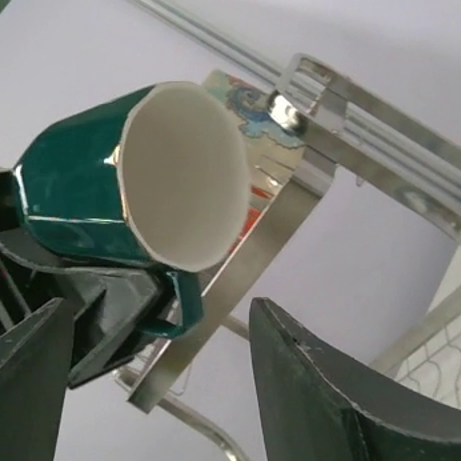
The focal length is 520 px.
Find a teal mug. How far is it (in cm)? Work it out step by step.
Pixel: (136, 181)
Edge pixels: (66, 119), (226, 254)
Size in pixels = sqrt((226 - 66)^2 + (254 - 119)^2) = 209 px
Real size ≈ 9.7 cm
Depth = focal length * real size / size in pixels = 520 * 9.7 / 209 = 24.1 cm
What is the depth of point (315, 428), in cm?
8.6
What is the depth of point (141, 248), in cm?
21.6
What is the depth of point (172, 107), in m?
0.226
